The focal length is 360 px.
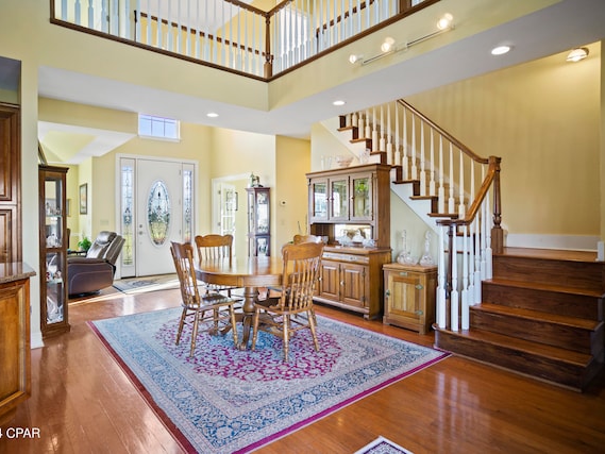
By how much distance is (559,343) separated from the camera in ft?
9.37

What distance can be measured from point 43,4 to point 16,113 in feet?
3.48

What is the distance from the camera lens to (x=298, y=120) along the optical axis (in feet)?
17.8

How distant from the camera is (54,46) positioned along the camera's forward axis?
3446 millimetres

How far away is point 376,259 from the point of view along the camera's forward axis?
176 inches

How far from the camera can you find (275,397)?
2.45 m

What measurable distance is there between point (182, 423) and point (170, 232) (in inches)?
254

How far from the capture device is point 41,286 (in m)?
3.72

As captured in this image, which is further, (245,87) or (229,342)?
(245,87)

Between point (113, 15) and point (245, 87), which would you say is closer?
point (113, 15)

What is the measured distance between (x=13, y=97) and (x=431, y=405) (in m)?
5.18

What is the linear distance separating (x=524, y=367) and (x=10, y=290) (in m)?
3.62

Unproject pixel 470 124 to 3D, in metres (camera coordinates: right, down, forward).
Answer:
(2.36, -1.43, 5.04)

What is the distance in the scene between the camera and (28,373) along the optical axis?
7.62 feet

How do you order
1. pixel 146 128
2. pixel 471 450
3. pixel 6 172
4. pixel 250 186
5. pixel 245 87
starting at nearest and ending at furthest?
pixel 471 450, pixel 6 172, pixel 245 87, pixel 250 186, pixel 146 128

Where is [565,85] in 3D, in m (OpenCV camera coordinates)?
(3.10, -1.67, 4.23)

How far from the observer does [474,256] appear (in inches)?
145

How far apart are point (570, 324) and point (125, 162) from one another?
779 cm

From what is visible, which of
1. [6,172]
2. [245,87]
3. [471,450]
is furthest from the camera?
[245,87]

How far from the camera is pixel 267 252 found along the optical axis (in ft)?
21.4

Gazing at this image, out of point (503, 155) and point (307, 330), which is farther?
point (503, 155)

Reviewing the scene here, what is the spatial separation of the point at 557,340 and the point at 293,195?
4.69 metres

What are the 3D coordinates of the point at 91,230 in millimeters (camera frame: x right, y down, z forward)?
(-4224, 63, 7233)
